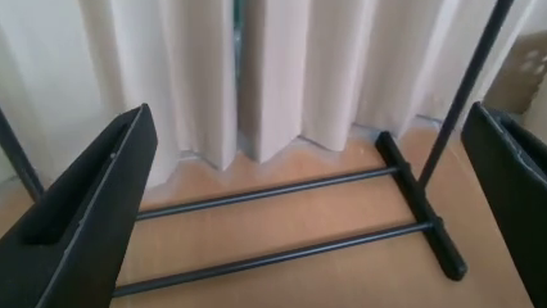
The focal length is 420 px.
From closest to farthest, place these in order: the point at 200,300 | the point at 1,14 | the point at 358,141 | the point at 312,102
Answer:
the point at 1,14
the point at 200,300
the point at 312,102
the point at 358,141

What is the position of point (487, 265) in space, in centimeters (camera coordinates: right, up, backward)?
(45.7, -23.6, -90.0)

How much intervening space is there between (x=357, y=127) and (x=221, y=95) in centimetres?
44.2

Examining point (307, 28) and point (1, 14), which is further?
point (307, 28)

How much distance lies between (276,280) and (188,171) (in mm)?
352

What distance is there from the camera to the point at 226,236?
0.931 meters

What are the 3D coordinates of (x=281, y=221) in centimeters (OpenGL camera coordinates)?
(2.0, -15.0, -95.9)

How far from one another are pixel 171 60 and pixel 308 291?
531 mm

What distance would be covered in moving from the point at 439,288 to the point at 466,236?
0.153 metres

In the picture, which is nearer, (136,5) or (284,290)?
(136,5)

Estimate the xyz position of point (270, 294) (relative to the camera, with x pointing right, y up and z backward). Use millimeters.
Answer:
(-5, -277, -849)

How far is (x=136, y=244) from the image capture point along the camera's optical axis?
911mm

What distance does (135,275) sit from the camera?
2.850ft

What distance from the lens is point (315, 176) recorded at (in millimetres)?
1051

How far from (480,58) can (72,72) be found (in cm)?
72.5

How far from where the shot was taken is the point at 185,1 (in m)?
0.722

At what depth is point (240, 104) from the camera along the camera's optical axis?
0.918 meters

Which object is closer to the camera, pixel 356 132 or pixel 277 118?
pixel 277 118

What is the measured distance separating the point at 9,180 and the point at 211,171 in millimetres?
466

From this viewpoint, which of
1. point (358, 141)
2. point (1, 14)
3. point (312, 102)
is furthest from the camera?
point (358, 141)

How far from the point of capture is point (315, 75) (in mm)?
915

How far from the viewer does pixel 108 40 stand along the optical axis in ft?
2.277

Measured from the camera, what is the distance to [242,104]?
3.011 feet
